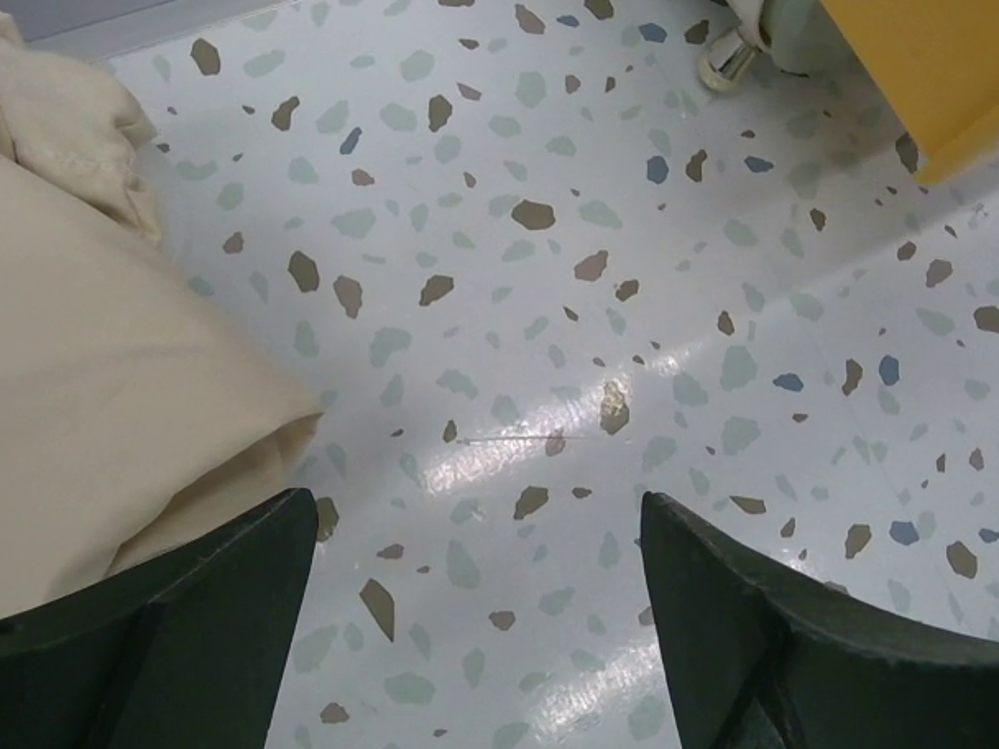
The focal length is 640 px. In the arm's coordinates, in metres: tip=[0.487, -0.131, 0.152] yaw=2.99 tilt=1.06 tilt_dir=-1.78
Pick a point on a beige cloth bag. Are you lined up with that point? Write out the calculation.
Beige cloth bag: pixel (133, 426)
Spot straight below the gripper: (456, 521)
Gap right in the image ≈ -0.078 m
Gap up in the image ≈ 0.017 m
Image right, in the arm's axes = (cos(yaw), sin(yaw)) = (cos(2.99), sin(2.99)) = (-0.989, 0.151)
Image up, in the arm's axes = (-sin(yaw), cos(yaw)) = (-0.151, -0.989)
Move = gap right × image right + gap up × image up = -0.078 × (-0.989, 0.151) + 0.017 × (-0.151, -0.989) = (0.075, -0.029) m
Goal = tip + move = (0.487, -0.131) + (0.075, -0.029) = (0.562, -0.160) m
Distance to move = √(0.075² + (-0.029)²) = 0.080 m
Lined up (within 0.02 m)? 0.080 ≥ 0.02, so no
